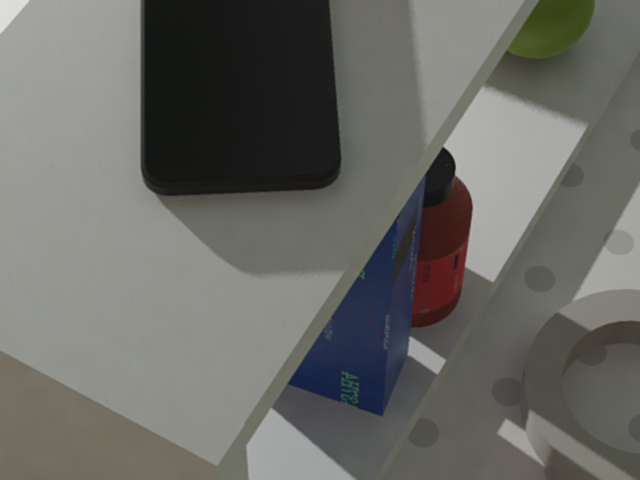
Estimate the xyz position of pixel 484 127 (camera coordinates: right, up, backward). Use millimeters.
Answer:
(92, 63, -952)

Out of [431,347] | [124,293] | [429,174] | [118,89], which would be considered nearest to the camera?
[124,293]

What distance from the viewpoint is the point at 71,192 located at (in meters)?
0.626

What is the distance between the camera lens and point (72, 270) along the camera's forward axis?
60.8cm

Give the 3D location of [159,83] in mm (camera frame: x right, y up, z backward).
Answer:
(-61, 59, -644)

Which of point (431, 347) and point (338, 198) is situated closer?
point (338, 198)

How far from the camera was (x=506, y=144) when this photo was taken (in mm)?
945

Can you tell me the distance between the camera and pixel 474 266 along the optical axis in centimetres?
90.2

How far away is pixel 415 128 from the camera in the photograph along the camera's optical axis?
0.643 metres

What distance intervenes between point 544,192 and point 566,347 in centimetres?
10.1

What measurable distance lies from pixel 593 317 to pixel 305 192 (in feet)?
0.973

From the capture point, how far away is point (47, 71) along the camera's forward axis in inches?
25.87

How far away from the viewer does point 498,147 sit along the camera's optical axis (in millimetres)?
944

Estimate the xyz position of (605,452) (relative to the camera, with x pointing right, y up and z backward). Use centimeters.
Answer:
(14.1, -10.5, -83.6)

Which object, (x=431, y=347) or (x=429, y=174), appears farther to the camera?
(x=431, y=347)

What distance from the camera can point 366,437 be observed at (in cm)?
84.7

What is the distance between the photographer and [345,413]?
2.802 feet

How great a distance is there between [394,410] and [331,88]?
25.8cm

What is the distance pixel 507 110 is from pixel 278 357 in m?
0.405

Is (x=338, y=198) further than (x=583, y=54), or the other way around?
(x=583, y=54)

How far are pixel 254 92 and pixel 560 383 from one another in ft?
0.953

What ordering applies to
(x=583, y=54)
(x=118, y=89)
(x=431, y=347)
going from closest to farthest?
(x=118, y=89)
(x=431, y=347)
(x=583, y=54)

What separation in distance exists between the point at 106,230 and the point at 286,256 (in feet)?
0.219
